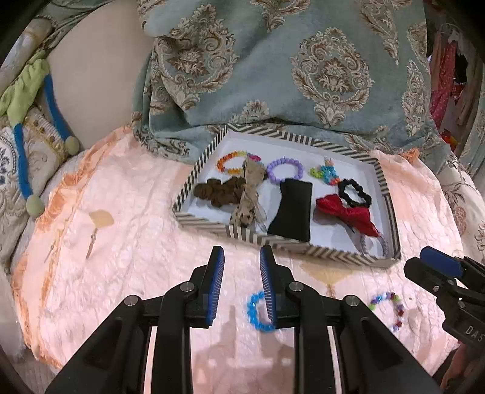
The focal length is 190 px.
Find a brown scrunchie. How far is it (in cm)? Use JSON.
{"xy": [226, 193], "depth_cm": 27.7}
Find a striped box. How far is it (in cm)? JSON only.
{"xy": [185, 219], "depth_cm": 24.4}
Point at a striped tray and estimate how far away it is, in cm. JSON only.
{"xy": [309, 151], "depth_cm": 34.7}
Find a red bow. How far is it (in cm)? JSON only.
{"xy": [357, 216], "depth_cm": 23.6}
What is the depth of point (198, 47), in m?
0.289
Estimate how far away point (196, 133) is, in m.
0.374
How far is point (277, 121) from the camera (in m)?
0.379
